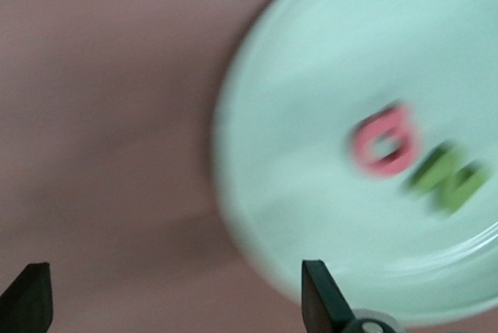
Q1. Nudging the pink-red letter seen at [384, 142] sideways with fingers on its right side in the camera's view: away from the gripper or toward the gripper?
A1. Toward the gripper

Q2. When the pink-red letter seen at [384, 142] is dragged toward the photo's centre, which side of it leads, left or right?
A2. Left

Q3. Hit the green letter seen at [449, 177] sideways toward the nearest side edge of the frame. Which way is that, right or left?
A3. Right

